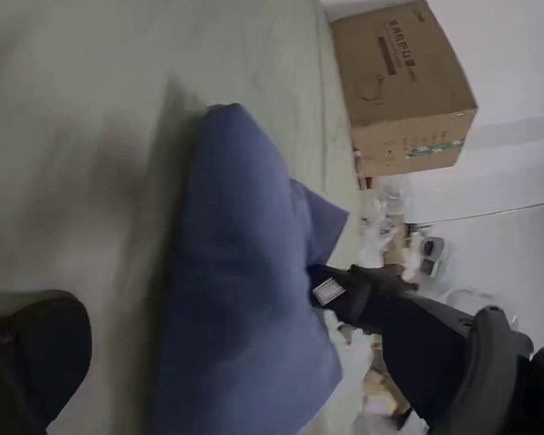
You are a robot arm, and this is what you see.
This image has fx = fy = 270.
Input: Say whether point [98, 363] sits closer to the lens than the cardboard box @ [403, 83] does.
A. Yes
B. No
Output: A.
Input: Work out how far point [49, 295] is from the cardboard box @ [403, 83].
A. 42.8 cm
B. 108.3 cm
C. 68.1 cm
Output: B.
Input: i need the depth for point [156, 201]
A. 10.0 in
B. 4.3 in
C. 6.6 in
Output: B.
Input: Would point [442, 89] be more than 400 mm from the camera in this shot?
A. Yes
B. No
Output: A.
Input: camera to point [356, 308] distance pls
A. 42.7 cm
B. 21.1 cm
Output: B.
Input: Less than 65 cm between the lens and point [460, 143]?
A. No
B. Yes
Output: A.
